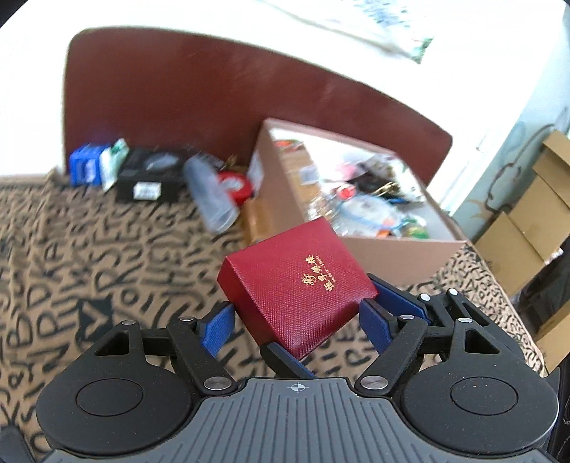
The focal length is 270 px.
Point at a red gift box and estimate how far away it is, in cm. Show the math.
Position in the image: (294, 286)
Edge pixels: (265, 240), (330, 335)
Apparent span = √((330 − 265)² + (335 − 240)²) = 115 px
Physical span ≈ 6.3 cm
Depth = focal length × physical span ÷ apparent span = 270 × 6.3 ÷ 115 = 14.8 cm
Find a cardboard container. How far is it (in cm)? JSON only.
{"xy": [404, 261], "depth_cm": 35.5}
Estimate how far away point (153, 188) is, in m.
0.338
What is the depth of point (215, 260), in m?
0.329
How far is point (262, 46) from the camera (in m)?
0.329
